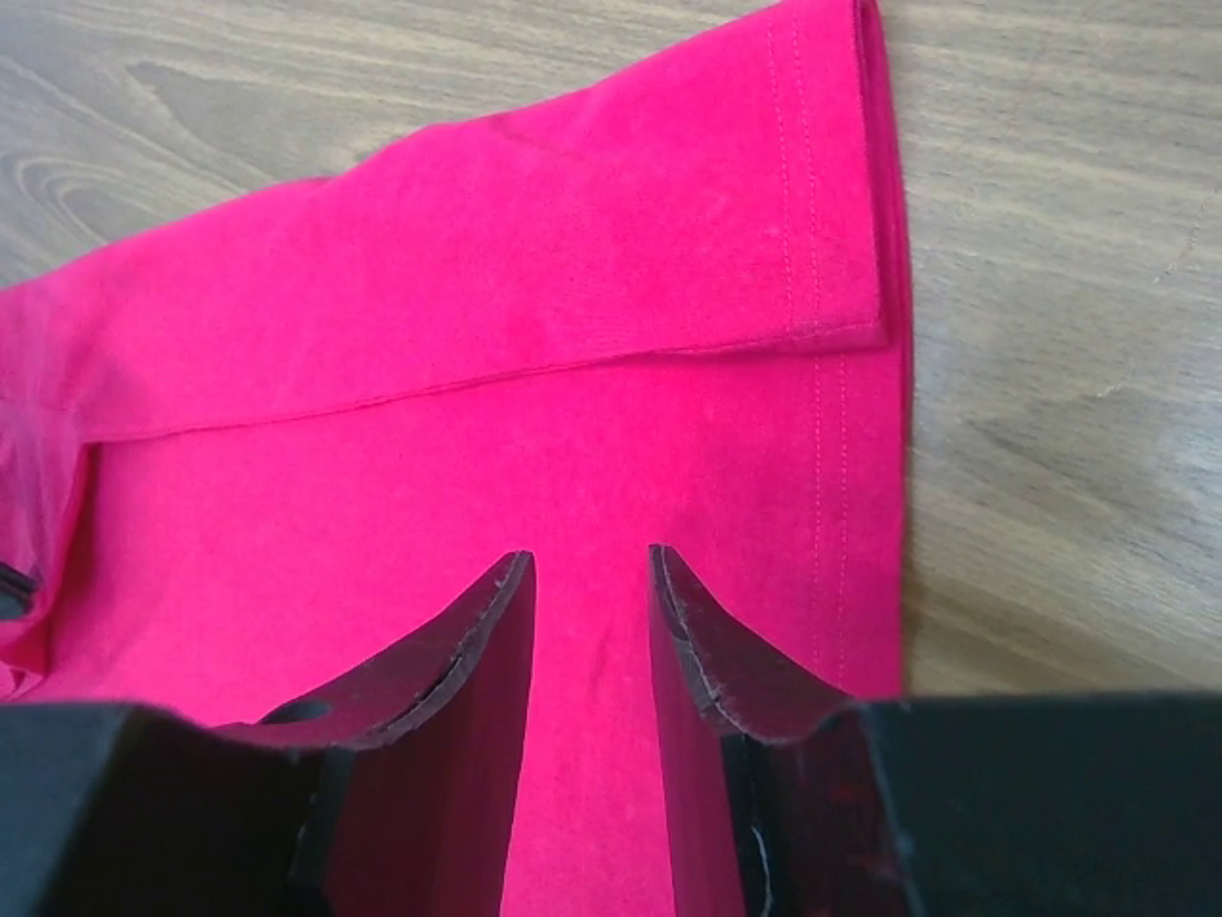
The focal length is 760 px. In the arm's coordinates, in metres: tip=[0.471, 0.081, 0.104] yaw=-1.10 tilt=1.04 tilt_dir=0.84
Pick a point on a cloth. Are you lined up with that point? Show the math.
Cloth: pixel (587, 325)
Where the gripper would land if lowered vertically: (729, 544)
Error right in the image ≈ -0.039 m
Error up in the image ≈ 0.065 m
Image right, in the arm's axes = (cos(yaw), sin(yaw)) = (cos(-1.10), sin(-1.10)) = (0.454, -0.891)
Image up, in the arm's axes = (-sin(yaw), cos(yaw)) = (0.891, 0.454)
Move = error right × image right + error up × image up = -0.039 × (0.454, -0.891) + 0.065 × (0.891, 0.454) = (0.040, 0.064) m
Target = tip + move = (0.471, 0.081) + (0.040, 0.064) = (0.511, 0.145) m
Length of the move = √(0.040² + 0.064²) = 0.075 m
Lined up (within 0.02 m)? 0.075 ≥ 0.02, so no
